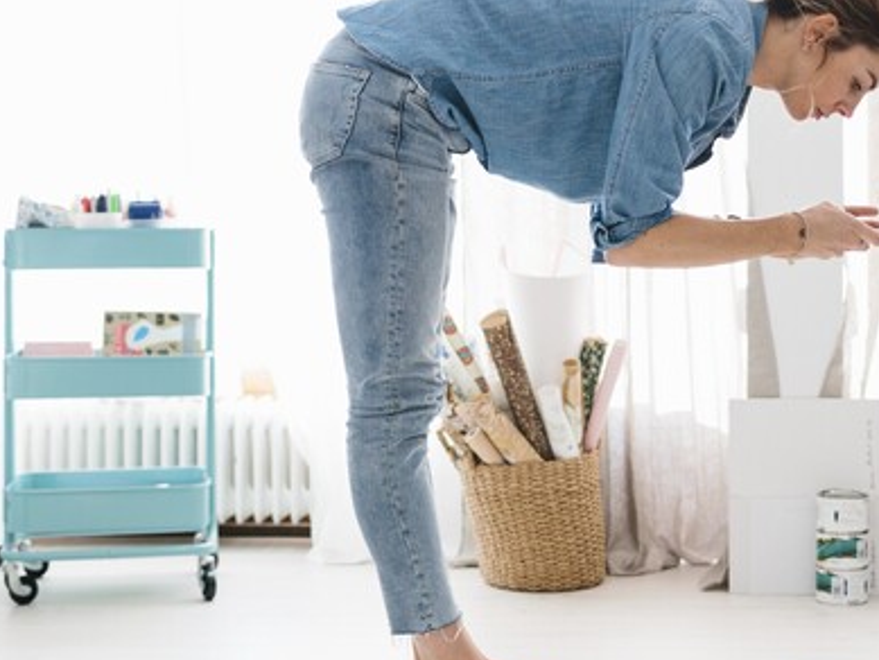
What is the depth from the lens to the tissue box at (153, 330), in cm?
291.8
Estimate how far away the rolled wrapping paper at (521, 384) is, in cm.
298.6
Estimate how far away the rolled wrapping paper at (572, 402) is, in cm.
299.8
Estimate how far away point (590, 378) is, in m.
3.05
